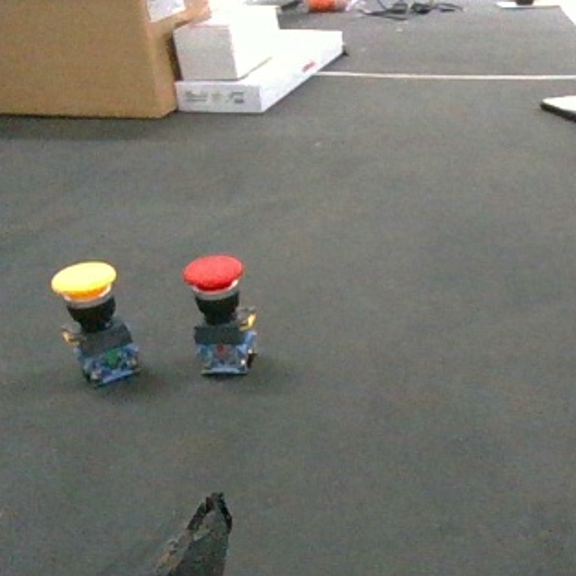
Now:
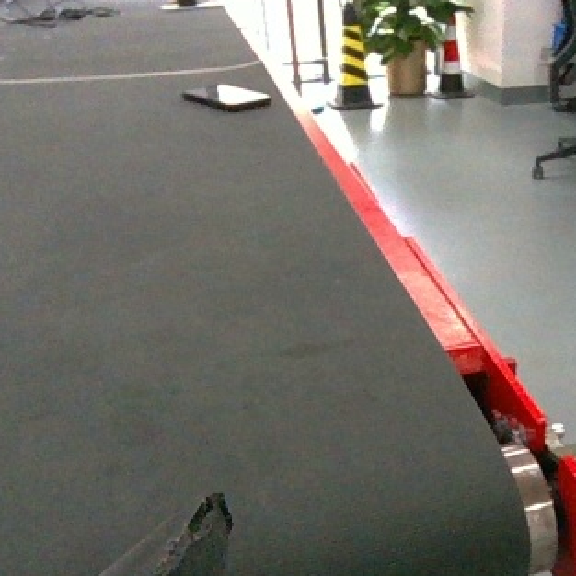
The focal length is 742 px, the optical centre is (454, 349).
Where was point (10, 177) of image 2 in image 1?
[380, 184]
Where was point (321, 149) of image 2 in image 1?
out of view
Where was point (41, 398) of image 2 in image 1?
[444, 502]
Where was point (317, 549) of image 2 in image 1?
out of view
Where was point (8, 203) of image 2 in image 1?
[381, 215]
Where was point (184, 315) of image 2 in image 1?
out of view
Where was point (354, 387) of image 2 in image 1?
out of view
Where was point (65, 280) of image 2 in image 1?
[450, 327]
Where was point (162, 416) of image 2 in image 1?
out of view
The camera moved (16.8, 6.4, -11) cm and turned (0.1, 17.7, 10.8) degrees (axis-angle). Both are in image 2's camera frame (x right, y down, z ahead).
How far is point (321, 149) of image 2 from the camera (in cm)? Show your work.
Same point in image 1: out of view, so can't triangulate
Estimated depth ≈ 101.7 cm
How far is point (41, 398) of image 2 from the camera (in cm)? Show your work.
Same point in image 1: (444, 502)
Lens distortion: small
Corrected for the turn = (444, 502) rotated by (-0.1, -17.7, -10.8) degrees = (239, 532)
Disparity in x = 239 - 41 = 198 px
Pixels from centre = 239 - 454 = -215 px
Depth = (focal length · move right - pixels from centre · move ahead) / disparity = (742 · 16.8 - (-215) · (-11)) / 198 = (12465.6 - 2365) / 198 = 10100.6 / 198 = 51.0 cm
